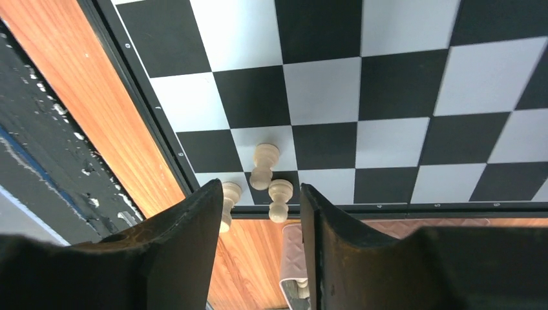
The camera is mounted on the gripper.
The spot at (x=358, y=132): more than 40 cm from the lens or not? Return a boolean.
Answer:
false
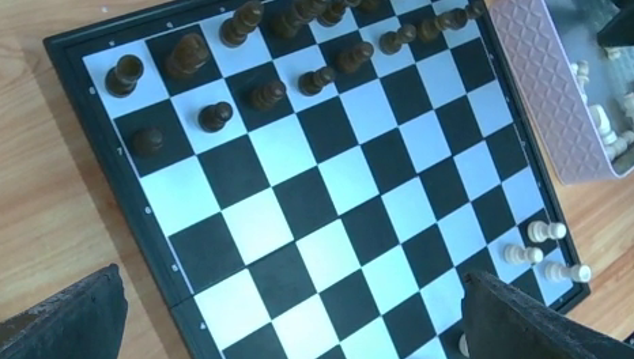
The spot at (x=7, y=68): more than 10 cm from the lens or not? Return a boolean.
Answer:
true
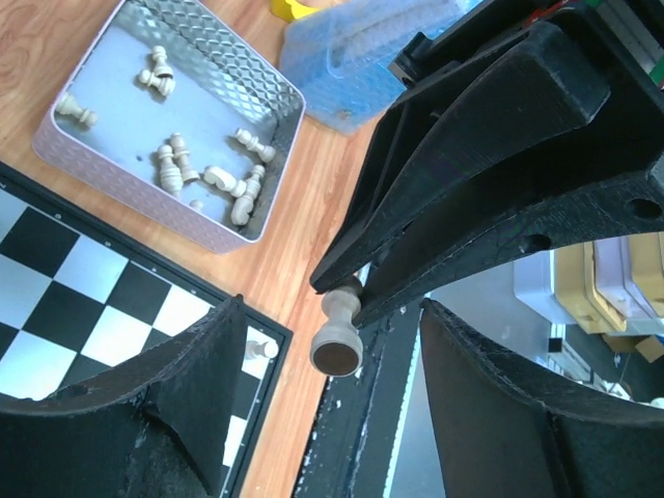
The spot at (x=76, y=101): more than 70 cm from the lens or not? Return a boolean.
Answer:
false
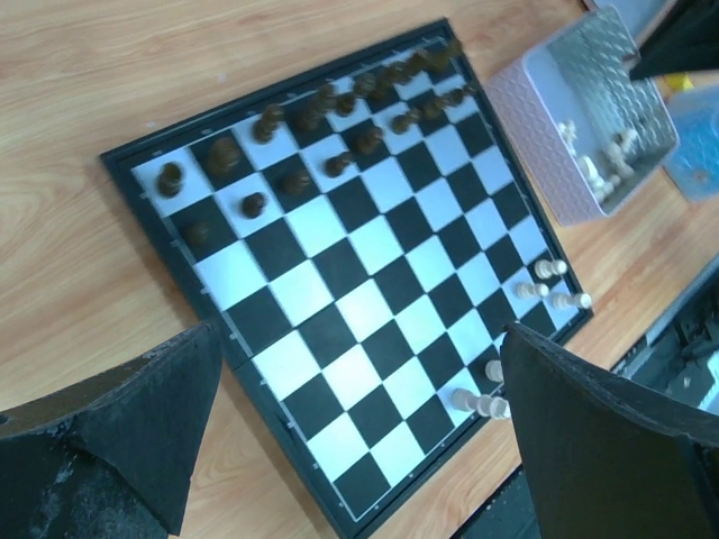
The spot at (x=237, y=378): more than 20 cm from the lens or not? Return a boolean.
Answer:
true
